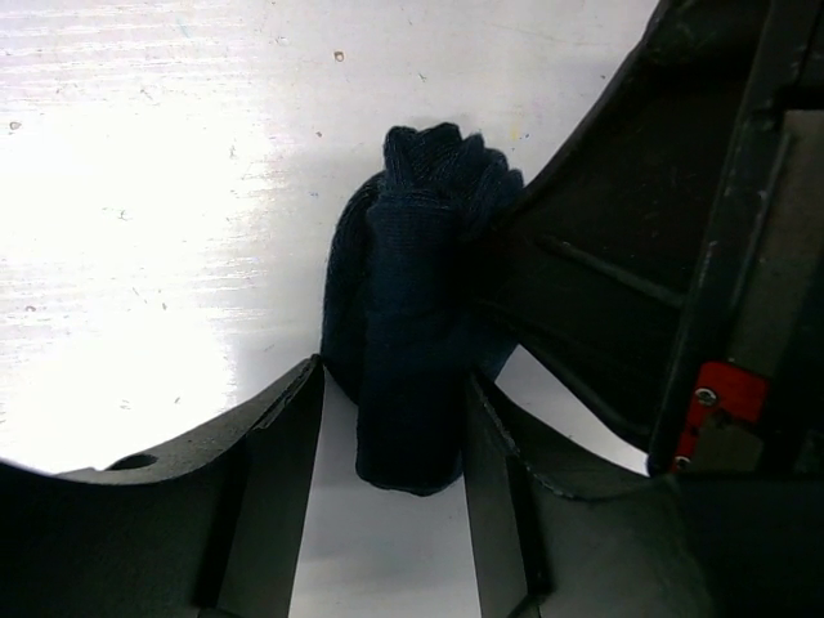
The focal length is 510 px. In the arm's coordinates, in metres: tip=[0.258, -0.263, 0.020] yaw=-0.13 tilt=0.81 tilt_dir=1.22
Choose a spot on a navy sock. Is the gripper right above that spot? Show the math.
Navy sock: at (404, 337)
Spot straight below the gripper: (390, 372)
Offset right in the picture ≈ 0.000 m
Offset up in the picture ≈ 0.013 m
Picture right, in the arm's axes = (cos(yaw), sin(yaw)) = (cos(-0.13), sin(-0.13)) = (0.992, -0.130)
Picture up, in the arm's axes = (-sin(yaw), cos(yaw)) = (0.130, 0.992)
Move = offset right × picture right + offset up × picture up = 0.000 × (0.992, -0.130) + 0.013 × (0.130, 0.992) = (0.002, 0.013) m
Goal = tip + move = (0.258, -0.263) + (0.002, 0.013) = (0.260, -0.250) m
Length of the move = √(0.002² + 0.013²) = 0.013 m
Lined up (within 0.02 m)? 0.013 < 0.02, so yes
